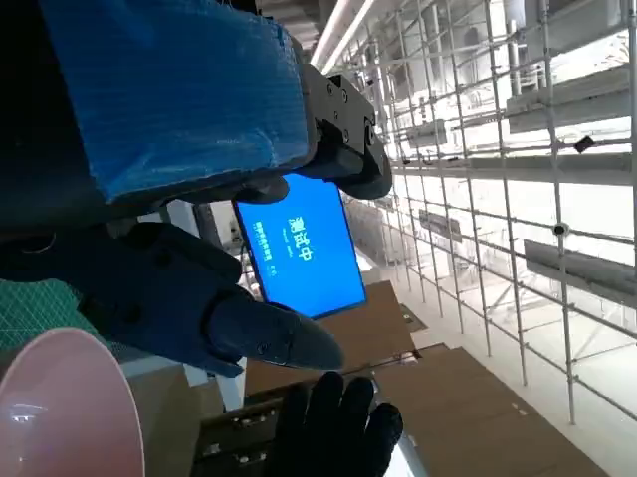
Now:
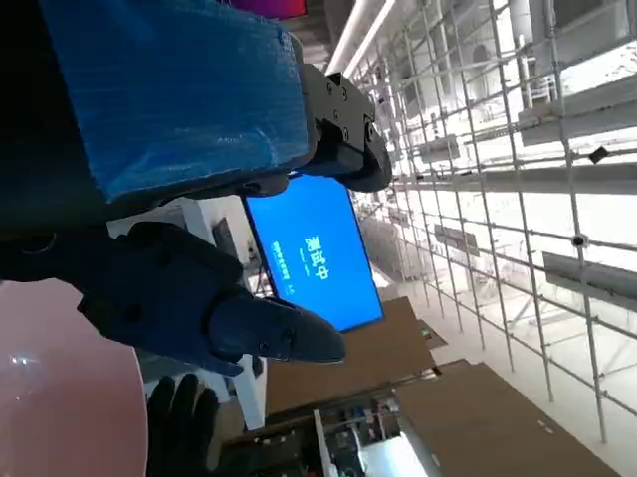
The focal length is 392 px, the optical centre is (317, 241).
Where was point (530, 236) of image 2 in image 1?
[513, 223]
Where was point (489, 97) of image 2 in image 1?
[478, 83]
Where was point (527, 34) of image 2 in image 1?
[519, 18]
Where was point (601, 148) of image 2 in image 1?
[586, 138]
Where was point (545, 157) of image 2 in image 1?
[532, 145]
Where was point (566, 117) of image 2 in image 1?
[554, 106]
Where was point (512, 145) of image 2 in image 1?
[499, 132]
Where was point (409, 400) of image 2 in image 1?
[388, 383]
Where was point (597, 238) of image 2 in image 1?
[577, 228]
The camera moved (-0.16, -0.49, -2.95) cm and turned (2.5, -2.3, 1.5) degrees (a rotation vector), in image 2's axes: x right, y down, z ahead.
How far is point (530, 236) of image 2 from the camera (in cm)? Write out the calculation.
Match in image 1: (513, 223)
Lens distortion: small
Without the rotation = (513, 223) rotated by (-2.5, 2.3, -1.5) degrees = (532, 234)
Disparity in x = 532 - 530 = 2 px, too small to triangulate
Depth by eye ≈ 317.8 cm
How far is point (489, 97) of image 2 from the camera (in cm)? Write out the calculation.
Match in image 1: (478, 83)
Lens distortion: small
Without the rotation = (478, 83) rotated by (-2.5, 2.3, -1.5) degrees = (490, 96)
Disparity in x = 490 - 489 = 1 px, too small to triangulate
Depth by eye ≈ 324.7 cm
